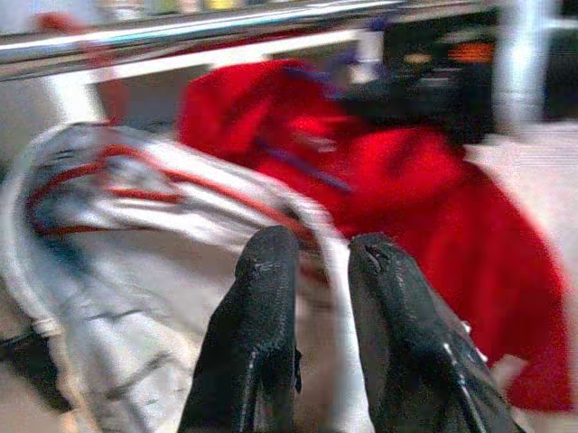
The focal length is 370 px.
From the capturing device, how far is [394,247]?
0.083 metres

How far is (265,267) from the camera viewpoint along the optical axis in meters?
0.074

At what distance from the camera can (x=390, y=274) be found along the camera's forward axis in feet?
0.235

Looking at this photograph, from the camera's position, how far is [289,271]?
0.243 feet

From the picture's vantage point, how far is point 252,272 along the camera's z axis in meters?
0.074

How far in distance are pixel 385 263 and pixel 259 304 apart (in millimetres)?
27

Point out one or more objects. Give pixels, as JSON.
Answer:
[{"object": "red hanger", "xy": [144, 195]}]

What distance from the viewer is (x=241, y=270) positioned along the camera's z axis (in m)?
0.076

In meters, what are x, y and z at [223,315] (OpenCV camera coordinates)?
(-0.012, 0.018, 0.067)

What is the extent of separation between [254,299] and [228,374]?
1.4 centimetres

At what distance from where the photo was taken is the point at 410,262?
76 mm

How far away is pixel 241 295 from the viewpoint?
69 mm

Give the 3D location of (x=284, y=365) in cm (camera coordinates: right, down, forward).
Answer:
(-0.1, 2.5, 6.2)
